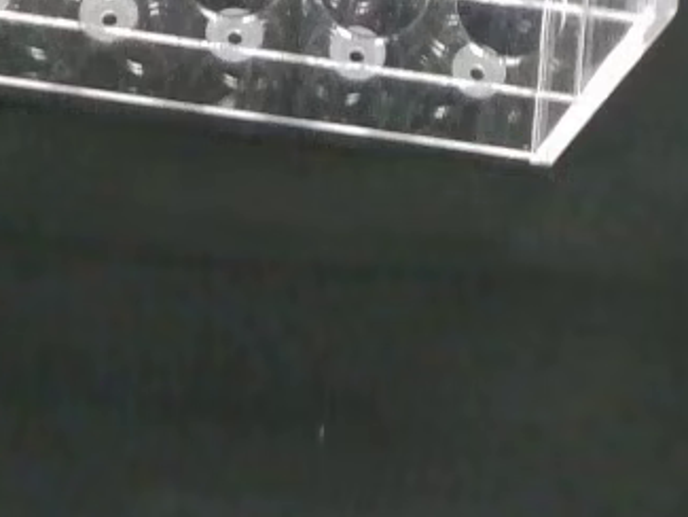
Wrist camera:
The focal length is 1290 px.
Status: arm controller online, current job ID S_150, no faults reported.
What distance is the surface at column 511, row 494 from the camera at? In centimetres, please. Approximately 24.1 centimeters.
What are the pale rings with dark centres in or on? The clear plastic rack
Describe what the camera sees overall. A clear plastic rack or box with shiny edges runs across the top of the view, with a row of pale rings that have small dark centres. Below it is a plain, dark surface that is mostly empty apart from a tiny bright speck.
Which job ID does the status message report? The reported job ID is S_150.
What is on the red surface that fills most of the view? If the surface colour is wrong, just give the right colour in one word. Black
